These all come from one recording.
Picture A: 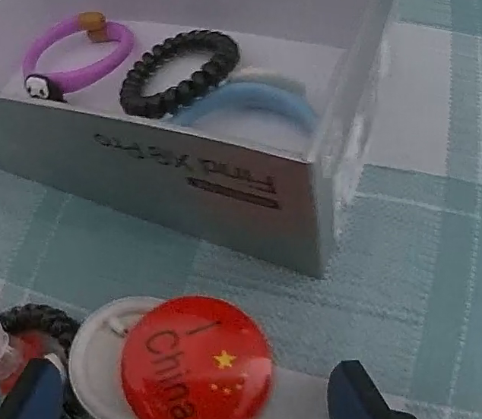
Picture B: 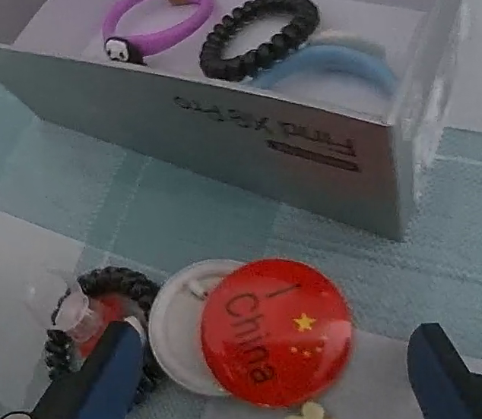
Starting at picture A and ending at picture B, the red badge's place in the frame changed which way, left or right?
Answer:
Right.
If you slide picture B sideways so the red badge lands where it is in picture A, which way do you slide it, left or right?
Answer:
Left.
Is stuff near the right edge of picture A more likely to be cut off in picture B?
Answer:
Yes.
